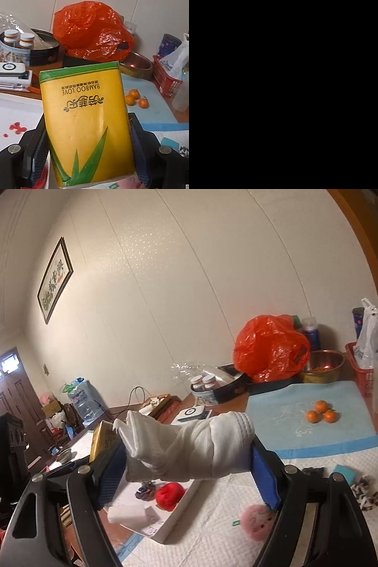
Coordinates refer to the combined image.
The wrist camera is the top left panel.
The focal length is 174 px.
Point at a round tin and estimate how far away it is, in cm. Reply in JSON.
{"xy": [29, 52], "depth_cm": 57.6}
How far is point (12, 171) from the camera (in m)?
0.06
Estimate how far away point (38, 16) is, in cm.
77.9
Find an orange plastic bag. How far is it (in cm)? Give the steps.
Location: (94, 32)
Edges: (52, 31), (128, 31)
Span in the image = 128 - 52 = 76 px
True span ≈ 29.4 cm
Distance from the camera = focal length · true span / span in the image = 174 · 29.4 / 76 = 67.3 cm
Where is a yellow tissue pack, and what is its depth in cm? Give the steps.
Location: (85, 125)
Edges: (46, 130), (128, 118)
Span in the image = √((128 - 46)² + (130 - 118)²) = 83 px
True span ≈ 4.6 cm
Distance from the camera = focal length · true span / span in the image = 174 · 4.6 / 83 = 9.6 cm
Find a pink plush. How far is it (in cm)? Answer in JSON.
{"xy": [133, 184], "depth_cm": 26.6}
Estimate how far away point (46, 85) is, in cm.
9.8
